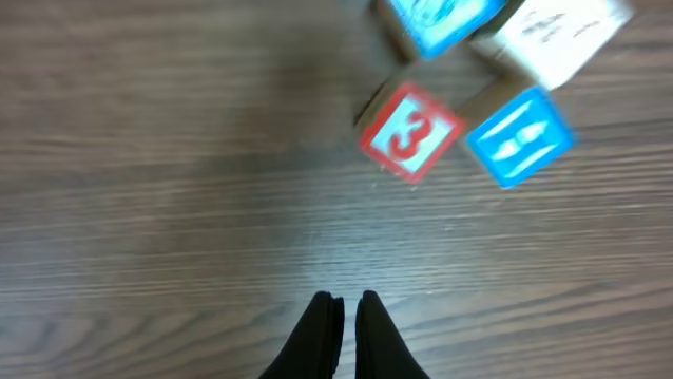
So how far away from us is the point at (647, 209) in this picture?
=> About 173mm.
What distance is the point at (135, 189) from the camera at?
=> About 173mm.
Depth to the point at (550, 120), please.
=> About 127mm.
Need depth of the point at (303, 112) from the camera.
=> About 157mm.
